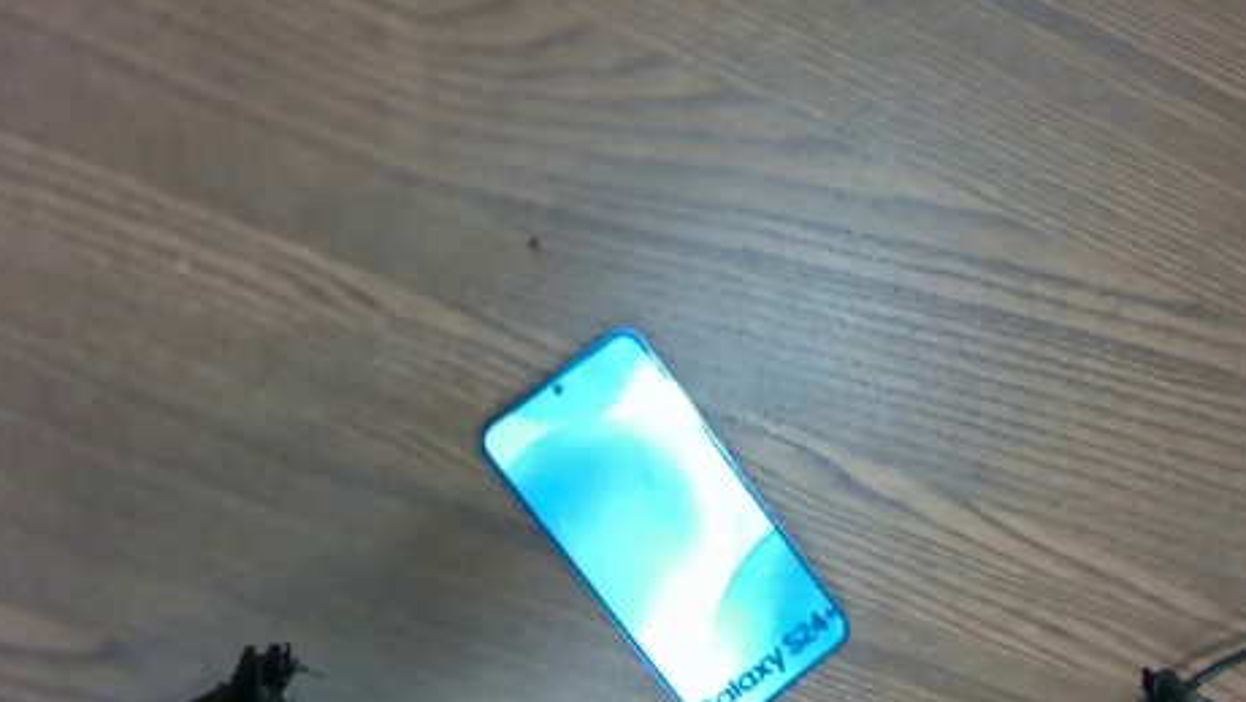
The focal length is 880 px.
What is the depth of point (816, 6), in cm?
36.3
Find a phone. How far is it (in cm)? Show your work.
Location: (616, 464)
Endpoints: (551, 378), (786, 687)
Span in pixels = √((786 - 551)² + (687 - 378)²) = 388 px
True span ≈ 15.6 cm
Depth = focal length · true span / span in pixels = 880 · 15.6 / 388 = 35.4 cm
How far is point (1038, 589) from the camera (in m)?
0.387
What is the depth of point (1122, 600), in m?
0.394
